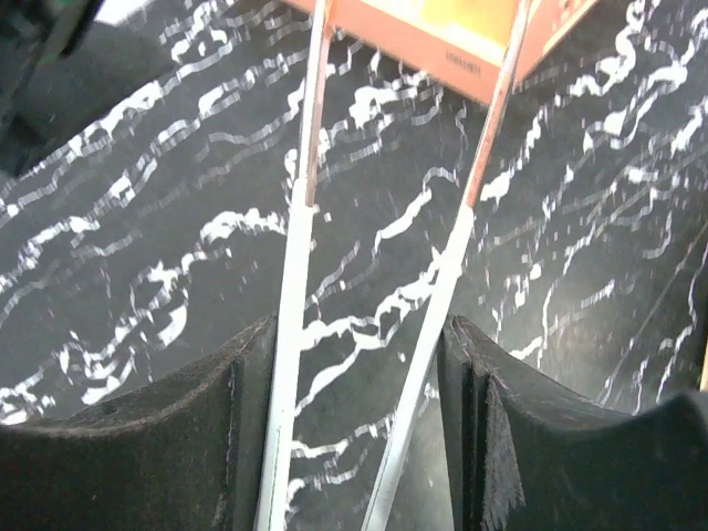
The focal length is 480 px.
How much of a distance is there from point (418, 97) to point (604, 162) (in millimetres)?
148

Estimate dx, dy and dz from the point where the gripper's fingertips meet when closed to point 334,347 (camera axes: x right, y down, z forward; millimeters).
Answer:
(-13, 31, 142)

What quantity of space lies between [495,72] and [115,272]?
297 millimetres

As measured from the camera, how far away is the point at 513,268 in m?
0.302

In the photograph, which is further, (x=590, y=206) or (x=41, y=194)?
(x=41, y=194)

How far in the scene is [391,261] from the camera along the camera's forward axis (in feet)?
1.030

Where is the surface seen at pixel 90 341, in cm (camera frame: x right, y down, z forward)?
(-16.6, 4.8, 31.2)

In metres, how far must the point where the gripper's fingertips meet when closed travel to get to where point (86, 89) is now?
0.134

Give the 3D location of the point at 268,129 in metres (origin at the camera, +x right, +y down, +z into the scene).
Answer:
(-0.066, -0.105, 0.379)

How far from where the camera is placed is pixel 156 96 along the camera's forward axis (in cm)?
40.9

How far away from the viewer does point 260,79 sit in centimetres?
40.6

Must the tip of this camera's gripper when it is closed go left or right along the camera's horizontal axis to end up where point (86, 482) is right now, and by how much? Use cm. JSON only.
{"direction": "left", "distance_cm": 3.2}

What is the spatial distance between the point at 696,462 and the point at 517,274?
10.87 inches

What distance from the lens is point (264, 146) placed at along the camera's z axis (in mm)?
371

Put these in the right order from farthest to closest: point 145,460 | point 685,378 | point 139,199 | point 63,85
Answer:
point 139,199, point 685,378, point 63,85, point 145,460

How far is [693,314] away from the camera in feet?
0.899

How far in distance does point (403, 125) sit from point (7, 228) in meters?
0.300

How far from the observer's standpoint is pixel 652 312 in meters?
0.277

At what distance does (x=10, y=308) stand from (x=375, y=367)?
24.7 centimetres

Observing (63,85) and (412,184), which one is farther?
(412,184)

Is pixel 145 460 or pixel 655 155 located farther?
pixel 655 155

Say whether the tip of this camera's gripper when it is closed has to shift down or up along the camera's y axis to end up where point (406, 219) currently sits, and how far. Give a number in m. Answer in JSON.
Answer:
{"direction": "up", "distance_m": 0.050}

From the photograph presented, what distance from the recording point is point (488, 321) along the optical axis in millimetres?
287

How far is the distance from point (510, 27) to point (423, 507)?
0.348m

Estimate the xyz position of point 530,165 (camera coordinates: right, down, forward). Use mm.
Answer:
(127, -72, 337)

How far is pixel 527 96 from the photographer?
1.203 feet

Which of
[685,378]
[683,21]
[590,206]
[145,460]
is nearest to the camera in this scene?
[145,460]
